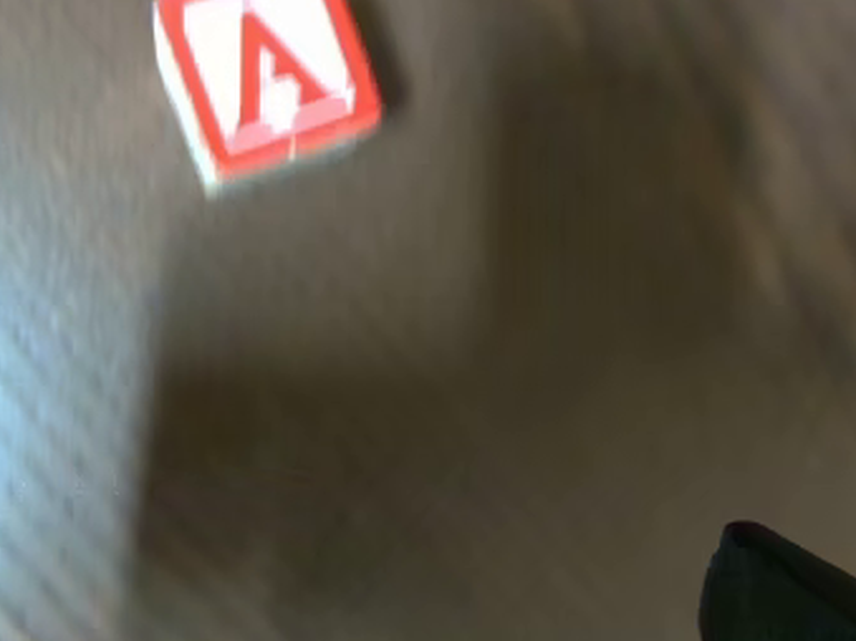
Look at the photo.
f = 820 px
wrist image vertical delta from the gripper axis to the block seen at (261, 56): up: 0.046m
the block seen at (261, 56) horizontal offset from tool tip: left: 0.009m
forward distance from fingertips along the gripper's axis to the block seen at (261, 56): 0.060m
